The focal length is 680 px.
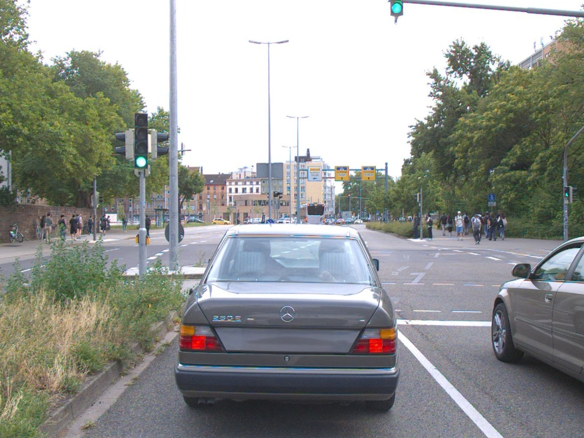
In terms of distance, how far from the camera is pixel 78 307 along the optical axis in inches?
289

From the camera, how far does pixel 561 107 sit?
1734 inches

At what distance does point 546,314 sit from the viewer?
21.2 ft

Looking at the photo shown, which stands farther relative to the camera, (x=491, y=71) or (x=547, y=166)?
(x=491, y=71)

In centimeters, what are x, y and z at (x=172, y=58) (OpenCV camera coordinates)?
(-312, -399, 1766)

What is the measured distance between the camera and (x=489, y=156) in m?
57.0

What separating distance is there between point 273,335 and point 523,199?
147ft

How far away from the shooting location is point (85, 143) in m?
39.3

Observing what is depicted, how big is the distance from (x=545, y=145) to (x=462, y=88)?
20886 mm

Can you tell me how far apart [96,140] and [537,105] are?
3032cm

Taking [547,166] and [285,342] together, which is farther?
[547,166]

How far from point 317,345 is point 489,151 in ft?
182

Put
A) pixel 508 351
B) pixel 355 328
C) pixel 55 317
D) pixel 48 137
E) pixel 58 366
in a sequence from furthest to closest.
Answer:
pixel 48 137
pixel 508 351
pixel 55 317
pixel 58 366
pixel 355 328

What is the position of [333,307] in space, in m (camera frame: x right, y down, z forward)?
(0.27, 0.55, 4.44)

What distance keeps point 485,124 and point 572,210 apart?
975 cm

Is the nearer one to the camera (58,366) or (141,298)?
(58,366)

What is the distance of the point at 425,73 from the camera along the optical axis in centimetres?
6983

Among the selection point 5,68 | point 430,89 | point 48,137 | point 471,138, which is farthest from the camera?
point 430,89

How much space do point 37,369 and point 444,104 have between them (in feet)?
222

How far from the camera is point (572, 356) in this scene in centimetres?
582

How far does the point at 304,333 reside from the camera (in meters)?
4.38

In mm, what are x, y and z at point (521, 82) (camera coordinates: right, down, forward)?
(18224, -10343, 53380)

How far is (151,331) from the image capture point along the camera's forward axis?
25.3 feet
